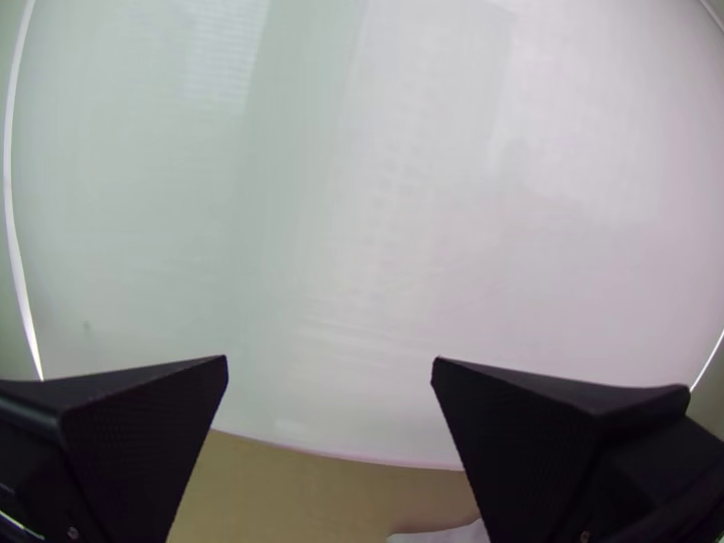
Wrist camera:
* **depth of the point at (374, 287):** 478 millimeters.
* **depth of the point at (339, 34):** 353 millimeters.
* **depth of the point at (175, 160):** 392 millimeters.
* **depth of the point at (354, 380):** 535 millimeters.
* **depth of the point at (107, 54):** 321 millimeters.
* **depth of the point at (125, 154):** 379 millimeters.
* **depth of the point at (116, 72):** 334 millimeters.
